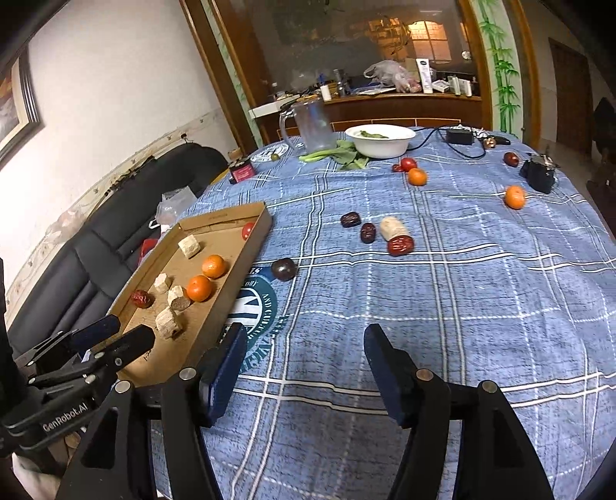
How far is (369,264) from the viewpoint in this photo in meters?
0.251

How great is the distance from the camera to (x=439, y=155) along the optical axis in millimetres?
402

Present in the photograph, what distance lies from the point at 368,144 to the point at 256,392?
0.457 m

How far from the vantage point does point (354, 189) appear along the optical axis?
0.365 metres

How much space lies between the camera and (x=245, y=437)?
0.496 ft

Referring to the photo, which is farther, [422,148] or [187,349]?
[422,148]

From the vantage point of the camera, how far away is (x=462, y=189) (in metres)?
0.311

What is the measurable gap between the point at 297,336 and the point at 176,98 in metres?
1.777

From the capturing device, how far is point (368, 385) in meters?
0.163

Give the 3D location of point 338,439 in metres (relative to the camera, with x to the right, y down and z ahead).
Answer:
(0.025, 0.126, 0.136)

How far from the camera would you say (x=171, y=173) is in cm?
111.9

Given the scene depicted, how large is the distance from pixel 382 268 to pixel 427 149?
0.380 meters

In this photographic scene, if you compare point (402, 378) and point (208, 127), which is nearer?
point (402, 378)

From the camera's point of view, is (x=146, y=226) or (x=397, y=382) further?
(x=146, y=226)

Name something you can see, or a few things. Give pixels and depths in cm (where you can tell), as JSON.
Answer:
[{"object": "white bowl", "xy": [380, 139], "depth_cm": 38.7}, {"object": "pale chunk", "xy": [392, 227], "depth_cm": 25.4}, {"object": "glass pitcher", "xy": [312, 125]}]

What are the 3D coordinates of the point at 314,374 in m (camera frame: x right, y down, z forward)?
(0.009, 0.090, 0.180)

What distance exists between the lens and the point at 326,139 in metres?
0.513

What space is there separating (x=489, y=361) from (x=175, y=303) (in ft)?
1.110
